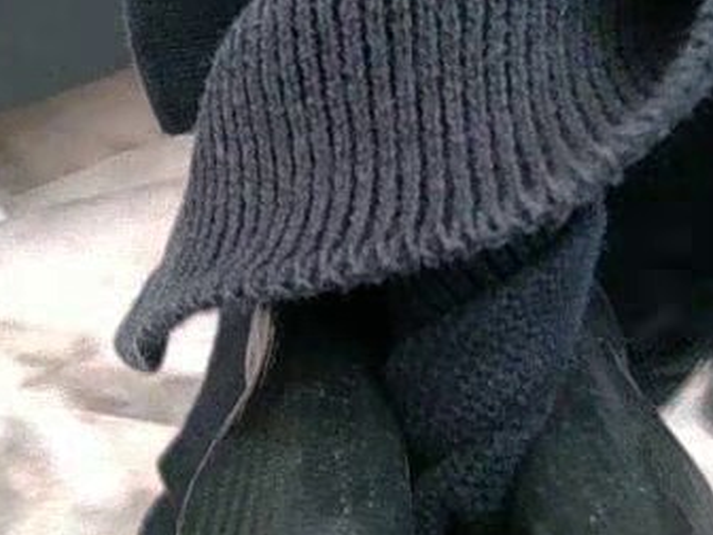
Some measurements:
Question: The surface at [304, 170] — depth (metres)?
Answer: 0.065

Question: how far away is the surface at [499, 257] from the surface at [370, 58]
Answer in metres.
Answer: 0.017

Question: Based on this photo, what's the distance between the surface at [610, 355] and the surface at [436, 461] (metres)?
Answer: 0.017

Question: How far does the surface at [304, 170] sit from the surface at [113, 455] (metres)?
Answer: 0.805

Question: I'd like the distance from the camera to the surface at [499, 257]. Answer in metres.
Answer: 0.062

